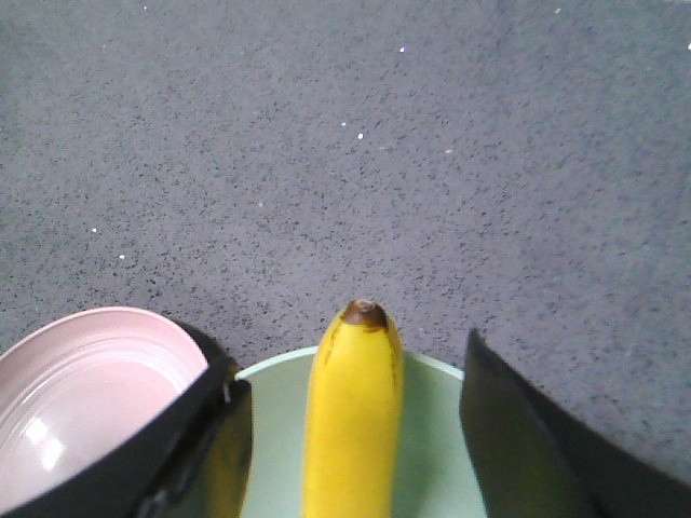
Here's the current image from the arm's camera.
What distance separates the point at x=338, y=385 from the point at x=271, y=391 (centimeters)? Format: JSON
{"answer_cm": 6.3}
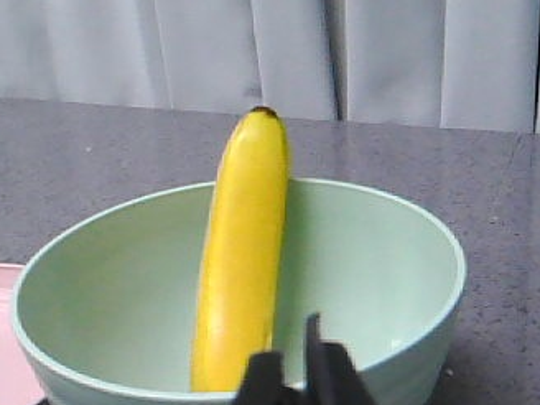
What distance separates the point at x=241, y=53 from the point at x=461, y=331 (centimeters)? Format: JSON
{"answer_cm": 47.9}
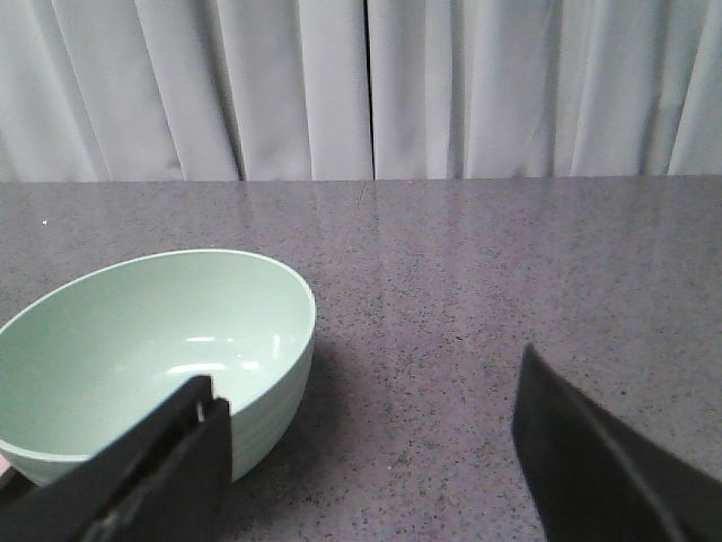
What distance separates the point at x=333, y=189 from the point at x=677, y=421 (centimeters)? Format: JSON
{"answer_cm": 51.4}
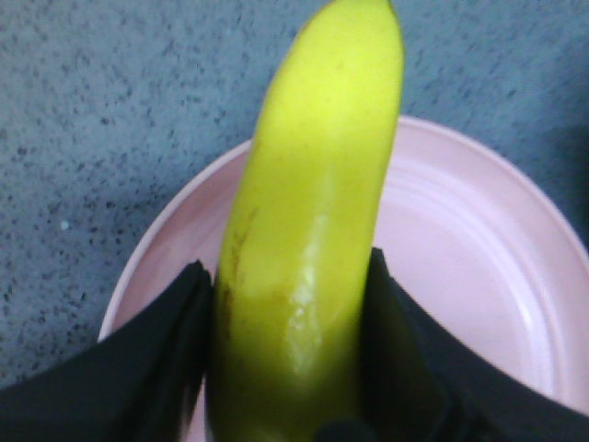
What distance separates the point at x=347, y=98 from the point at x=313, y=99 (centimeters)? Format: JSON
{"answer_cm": 0.8}
